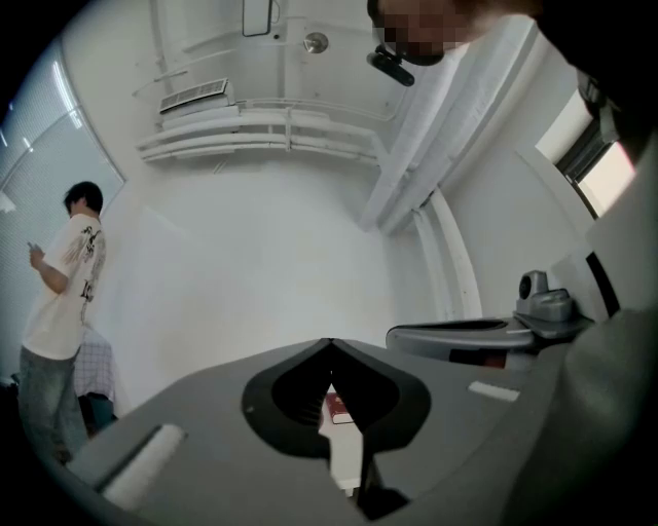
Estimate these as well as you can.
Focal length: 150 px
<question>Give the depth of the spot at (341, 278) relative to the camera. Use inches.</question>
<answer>42.7 in</answer>
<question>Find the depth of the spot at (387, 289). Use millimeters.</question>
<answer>1107 mm</answer>
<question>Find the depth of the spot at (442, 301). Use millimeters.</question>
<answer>744 mm</answer>
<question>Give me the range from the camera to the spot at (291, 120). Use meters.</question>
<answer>1.057 m</answer>
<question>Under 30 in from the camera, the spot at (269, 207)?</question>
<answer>No</answer>
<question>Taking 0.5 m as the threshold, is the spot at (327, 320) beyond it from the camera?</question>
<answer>Yes</answer>
